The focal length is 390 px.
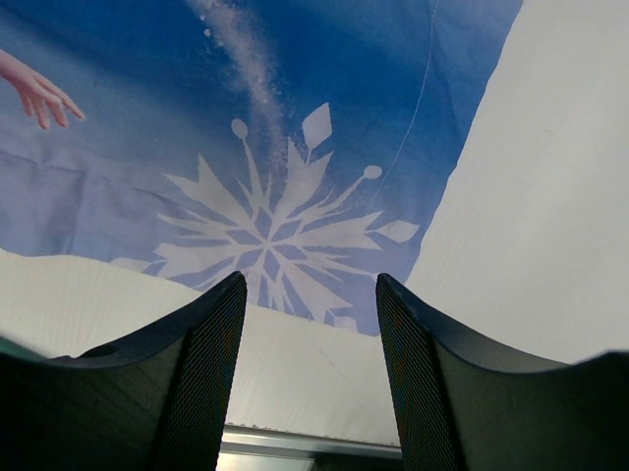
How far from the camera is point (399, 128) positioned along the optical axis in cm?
22.0

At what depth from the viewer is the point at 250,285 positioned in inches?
9.39

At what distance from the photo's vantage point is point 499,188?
10.07 inches

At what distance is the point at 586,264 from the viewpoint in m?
0.298

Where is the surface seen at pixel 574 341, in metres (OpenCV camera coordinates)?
(0.222, 0.092, 0.328)

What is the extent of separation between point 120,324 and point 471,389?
223 millimetres

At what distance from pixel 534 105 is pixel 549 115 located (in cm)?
1.5

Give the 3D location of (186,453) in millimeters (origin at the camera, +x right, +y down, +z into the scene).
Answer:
(-29, 48, 84)

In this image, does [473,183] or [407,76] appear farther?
[473,183]

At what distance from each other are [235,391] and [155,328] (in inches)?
7.73

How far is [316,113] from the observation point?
0.682 ft

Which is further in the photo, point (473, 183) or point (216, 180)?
point (473, 183)

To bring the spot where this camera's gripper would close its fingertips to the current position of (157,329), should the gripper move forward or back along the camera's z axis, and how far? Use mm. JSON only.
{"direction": "back", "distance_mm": 59}

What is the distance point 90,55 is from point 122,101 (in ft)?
0.073

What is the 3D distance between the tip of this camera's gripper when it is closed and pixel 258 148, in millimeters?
92

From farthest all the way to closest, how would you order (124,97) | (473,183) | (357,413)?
(357,413), (473,183), (124,97)

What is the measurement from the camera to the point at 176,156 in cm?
20.0

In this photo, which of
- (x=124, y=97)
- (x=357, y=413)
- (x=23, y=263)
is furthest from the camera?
(x=357, y=413)

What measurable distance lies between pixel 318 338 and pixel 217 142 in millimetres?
146

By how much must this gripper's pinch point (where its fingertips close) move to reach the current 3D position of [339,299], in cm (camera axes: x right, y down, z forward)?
(1.8, 2.5, 10.8)

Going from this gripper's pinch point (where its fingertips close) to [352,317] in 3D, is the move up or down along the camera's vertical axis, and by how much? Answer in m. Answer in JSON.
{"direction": "down", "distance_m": 0.039}

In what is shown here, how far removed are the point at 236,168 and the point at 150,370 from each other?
15.7cm

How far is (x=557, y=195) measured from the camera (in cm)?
26.9

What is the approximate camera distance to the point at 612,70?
0.798 feet

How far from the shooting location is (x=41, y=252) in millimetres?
201

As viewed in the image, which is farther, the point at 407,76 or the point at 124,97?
the point at 407,76

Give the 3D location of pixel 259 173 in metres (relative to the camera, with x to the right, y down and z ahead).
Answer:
(-0.031, -0.035, 0.214)
